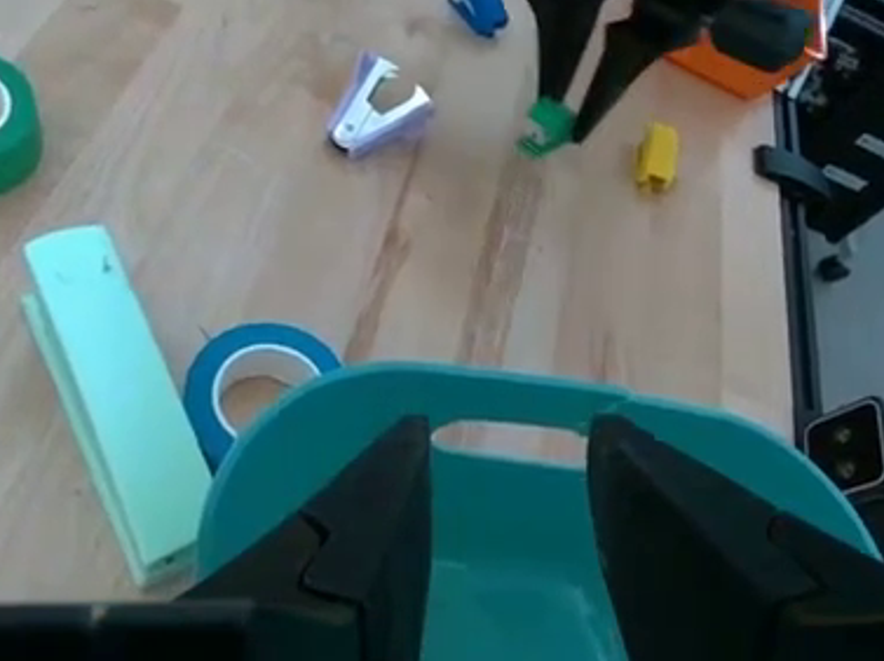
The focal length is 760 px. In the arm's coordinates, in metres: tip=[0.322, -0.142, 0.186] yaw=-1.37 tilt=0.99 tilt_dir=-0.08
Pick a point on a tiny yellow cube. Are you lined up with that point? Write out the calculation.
Tiny yellow cube: pixel (657, 158)
Where the gripper would land if it went straight down: (254, 653)
Gap right in the image ≈ 0.191 m
Gap up in the image ≈ 0.269 m
Image right, in the arm's axes = (cos(yaw), sin(yaw)) = (cos(-1.37), sin(-1.37)) = (0.199, -0.980)
Image up, in the arm's axes = (-sin(yaw), cos(yaw)) = (0.980, 0.199)
Move = gap right × image right + gap up × image up = 0.191 × (0.199, -0.980) + 0.269 × (0.980, 0.199) = (0.302, -0.134) m
Goal = tip + move = (0.322, -0.142) + (0.302, -0.134) = (0.624, -0.276) m
Distance to move = √(0.302² + (-0.134)²) = 0.330 m
Lined up (within 0.02 m)? 0.330 ≥ 0.02, so no
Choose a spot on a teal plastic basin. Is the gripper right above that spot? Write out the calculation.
Teal plastic basin: pixel (486, 409)
Where the gripper would land if it went straight down: (254, 653)
Gap right in the image ≈ 0.035 m
Gap up in the image ≈ 0.046 m
Image right, in the arm's axes = (cos(yaw), sin(yaw)) = (cos(-1.37), sin(-1.37)) = (0.199, -0.980)
Image up, in the arm's axes = (-sin(yaw), cos(yaw)) = (0.980, 0.199)
Move = gap right × image right + gap up × image up = 0.035 × (0.199, -0.980) + 0.046 × (0.980, 0.199) = (0.052, -0.025) m
Goal = tip + move = (0.322, -0.142) + (0.052, -0.025) = (0.374, -0.167) m
Distance to move = √(0.052² + (-0.025)²) = 0.058 m
Lined up (within 0.02 m)? 0.058 ≥ 0.02, so no
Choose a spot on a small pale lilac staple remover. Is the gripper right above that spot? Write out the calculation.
Small pale lilac staple remover: pixel (359, 127)
Where the gripper would land if it went straight down: (254, 653)
Gap right in the image ≈ 0.018 m
Gap up in the image ≈ 0.239 m
Image right, in the arm's axes = (cos(yaw), sin(yaw)) = (cos(-1.37), sin(-1.37)) = (0.199, -0.980)
Image up, in the arm's axes = (-sin(yaw), cos(yaw)) = (0.980, 0.199)
Move = gap right × image right + gap up × image up = 0.018 × (0.199, -0.980) + 0.239 × (0.980, 0.199) = (0.238, 0.030) m
Goal = tip + move = (0.322, -0.142) + (0.238, 0.030) = (0.560, -0.112) m
Distance to move = √(0.238² + 0.030²) = 0.240 m
Lined up (within 0.02 m)? 0.240 ≥ 0.02, so no
